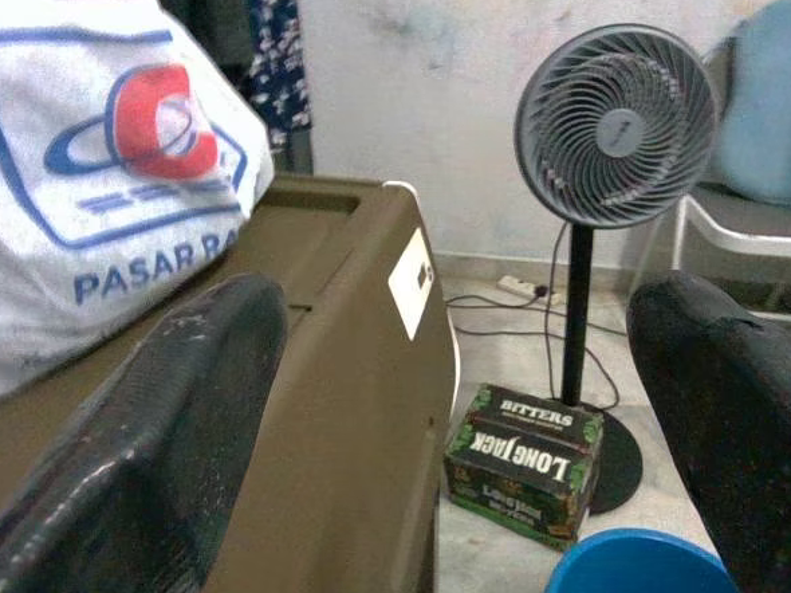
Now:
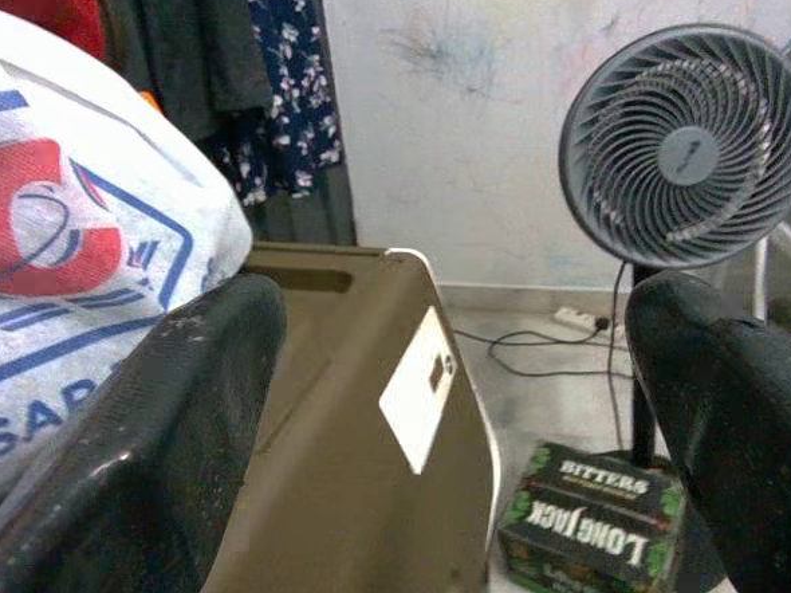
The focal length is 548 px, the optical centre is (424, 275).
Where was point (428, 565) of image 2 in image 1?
[415, 407]
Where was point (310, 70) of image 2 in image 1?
[286, 34]
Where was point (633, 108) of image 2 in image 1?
[578, 89]
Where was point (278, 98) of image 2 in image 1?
[257, 58]
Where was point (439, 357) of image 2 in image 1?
[423, 265]
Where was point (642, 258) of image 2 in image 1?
[579, 217]
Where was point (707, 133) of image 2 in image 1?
[635, 115]
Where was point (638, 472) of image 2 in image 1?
[565, 409]
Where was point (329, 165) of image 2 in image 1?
[299, 127]
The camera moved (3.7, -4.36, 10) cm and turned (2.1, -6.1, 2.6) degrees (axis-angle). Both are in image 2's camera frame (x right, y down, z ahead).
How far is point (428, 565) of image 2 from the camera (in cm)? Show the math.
Match in image 1: (415, 407)
Lens distortion: small
Without the rotation = (415, 407) rotated by (-2.1, 6.1, -2.6) degrees = (480, 428)
Disparity in y = 428 - 565 = -137 px
Pixels from centre = 428 - 275 = 153 px
Depth = (focal length × move down - pixels from centre × move ahead) / disparity = (548 × (-4.36) - 153 × 10) / (-137) = (-2389.28 - 1530) / (-137) = -3919.28 / (-137) = 28.6 cm
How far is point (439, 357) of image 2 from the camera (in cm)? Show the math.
Match in image 1: (423, 265)
Lens distortion: small
Without the rotation = (423, 265) rotated by (-2.1, 6.1, -2.6) degrees = (482, 284)
Disparity in y = 284 - 357 = -73 px
Pixels from centre = 284 - 275 = 9 px
Depth = (focal length × move down - pixels from centre × move ahead) / disparity = (548 × (-4.36) - 9 × 10) / (-73) = (-2389.28 - 90) / (-73) = -2479.28 / (-73) = 34.0 cm
